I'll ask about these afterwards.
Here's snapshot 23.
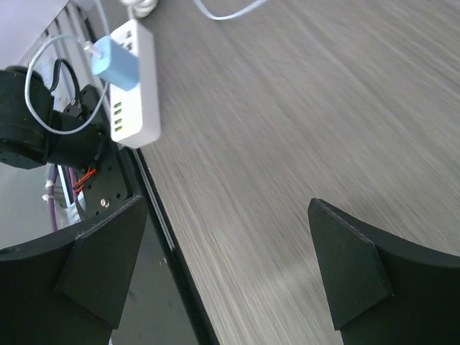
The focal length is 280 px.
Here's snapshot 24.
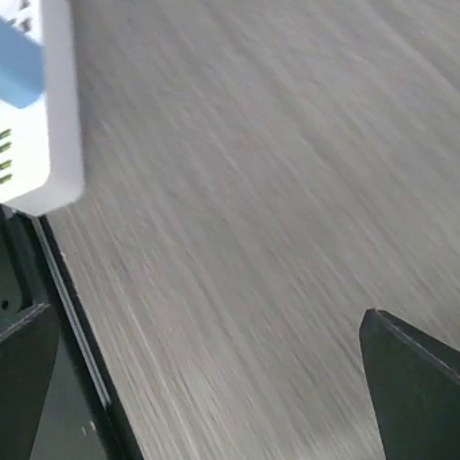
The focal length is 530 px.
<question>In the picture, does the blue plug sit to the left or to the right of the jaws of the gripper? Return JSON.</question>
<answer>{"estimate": "left"}</answer>
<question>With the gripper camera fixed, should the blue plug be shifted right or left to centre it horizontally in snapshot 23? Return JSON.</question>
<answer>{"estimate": "right"}</answer>
